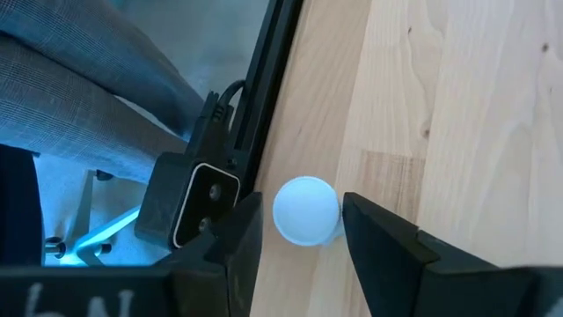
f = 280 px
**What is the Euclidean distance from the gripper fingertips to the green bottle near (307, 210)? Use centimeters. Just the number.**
0.5

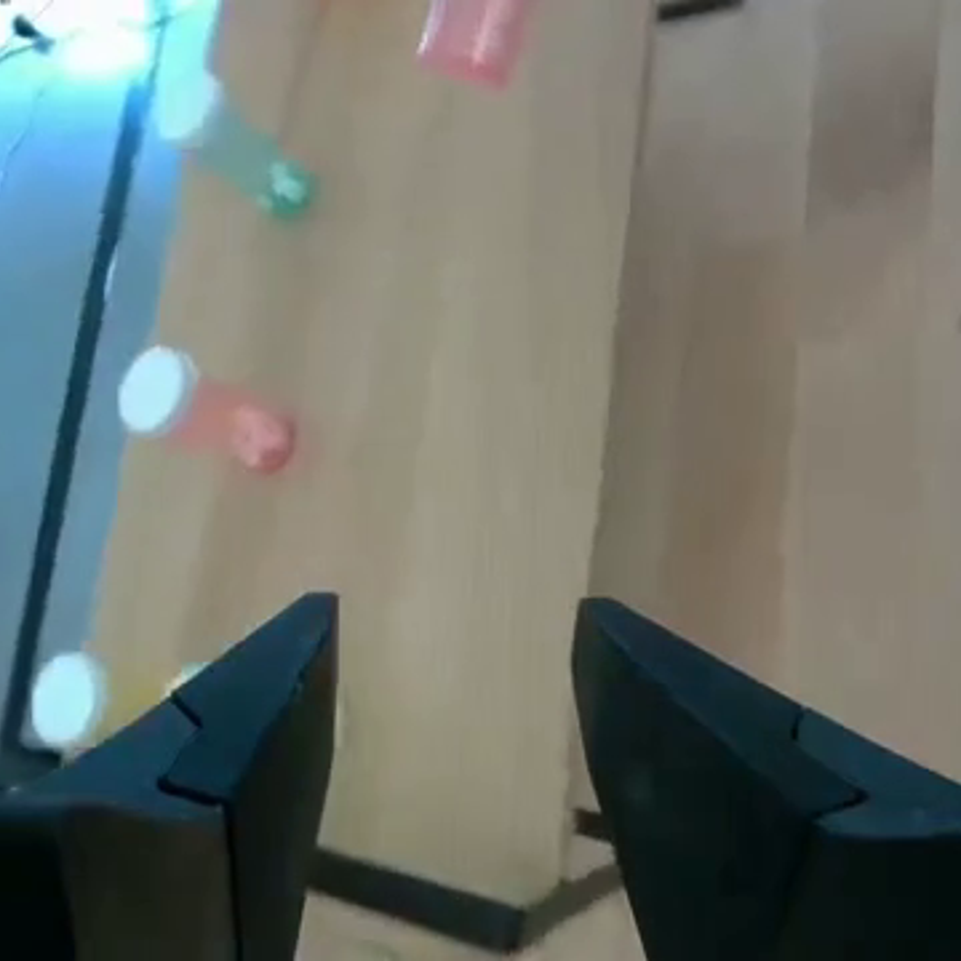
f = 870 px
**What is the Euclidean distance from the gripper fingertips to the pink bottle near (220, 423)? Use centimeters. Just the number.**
20.8

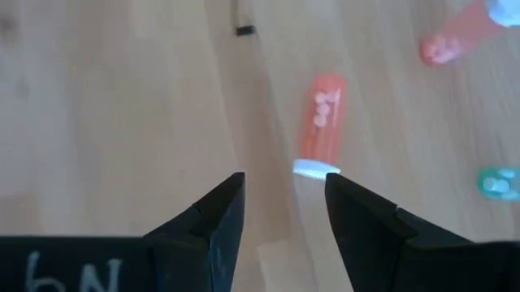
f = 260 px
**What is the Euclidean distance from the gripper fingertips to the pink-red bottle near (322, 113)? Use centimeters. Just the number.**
8.9

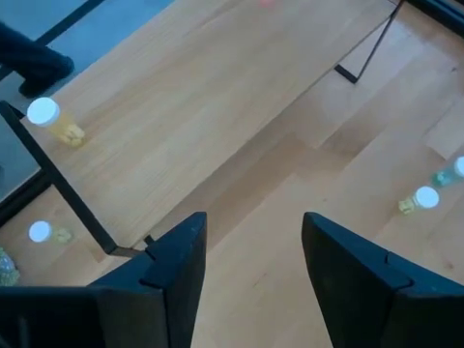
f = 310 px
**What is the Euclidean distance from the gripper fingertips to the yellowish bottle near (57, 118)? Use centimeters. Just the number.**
24.6

